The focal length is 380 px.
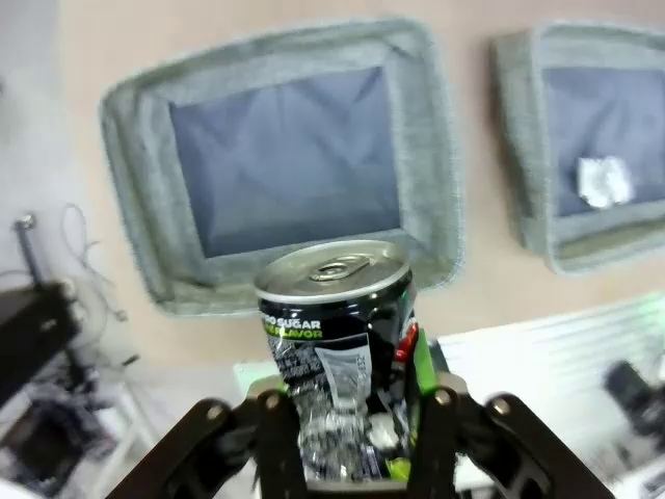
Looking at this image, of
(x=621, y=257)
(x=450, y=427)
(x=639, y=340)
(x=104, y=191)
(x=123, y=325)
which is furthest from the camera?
(x=123, y=325)

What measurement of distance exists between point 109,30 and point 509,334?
0.71 m

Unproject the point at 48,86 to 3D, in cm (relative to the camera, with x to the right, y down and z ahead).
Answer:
(-120.0, -70.9, 112.0)

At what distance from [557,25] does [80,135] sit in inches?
18.98

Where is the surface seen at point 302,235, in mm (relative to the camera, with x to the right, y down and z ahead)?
(-32, -21, 369)

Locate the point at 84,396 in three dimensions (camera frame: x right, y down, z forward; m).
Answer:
(-1.392, 0.773, 1.658)

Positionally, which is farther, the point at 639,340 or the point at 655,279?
the point at 639,340

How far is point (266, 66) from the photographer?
301mm

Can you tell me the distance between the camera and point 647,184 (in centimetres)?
32.8

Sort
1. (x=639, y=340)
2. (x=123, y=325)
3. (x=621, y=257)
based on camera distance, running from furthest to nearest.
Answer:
1. (x=123, y=325)
2. (x=639, y=340)
3. (x=621, y=257)

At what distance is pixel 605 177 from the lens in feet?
1.01

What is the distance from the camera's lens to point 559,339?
1.899 feet

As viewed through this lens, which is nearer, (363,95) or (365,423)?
(365,423)

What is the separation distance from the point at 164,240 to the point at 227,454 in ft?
1.00

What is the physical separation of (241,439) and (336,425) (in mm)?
31

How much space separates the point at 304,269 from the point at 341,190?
23.3 cm

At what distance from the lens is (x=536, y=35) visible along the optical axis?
217 mm

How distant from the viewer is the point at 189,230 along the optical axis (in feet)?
1.21

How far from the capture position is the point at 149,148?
33.3 cm

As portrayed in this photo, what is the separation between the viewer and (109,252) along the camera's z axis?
15.42 inches

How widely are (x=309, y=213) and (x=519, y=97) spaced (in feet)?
0.72

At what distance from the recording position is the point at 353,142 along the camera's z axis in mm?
336

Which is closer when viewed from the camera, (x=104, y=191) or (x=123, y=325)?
(x=104, y=191)
